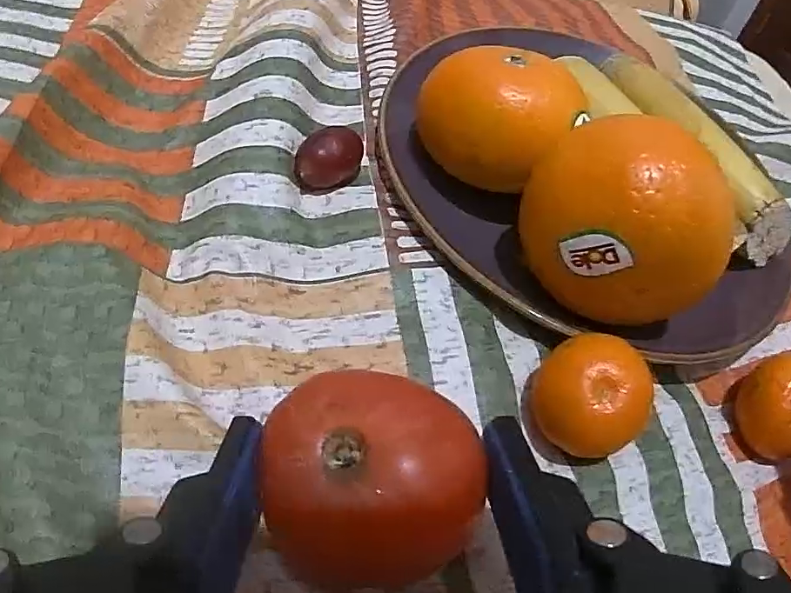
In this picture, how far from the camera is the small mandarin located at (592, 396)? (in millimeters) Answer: 129 mm.
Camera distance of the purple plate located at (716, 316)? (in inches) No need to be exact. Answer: 7 in.
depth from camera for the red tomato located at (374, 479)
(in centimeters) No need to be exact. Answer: 9 cm.
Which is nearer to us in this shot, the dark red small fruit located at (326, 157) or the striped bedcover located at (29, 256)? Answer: The striped bedcover.
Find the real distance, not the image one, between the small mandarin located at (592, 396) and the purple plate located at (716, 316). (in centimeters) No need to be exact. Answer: 9 cm.
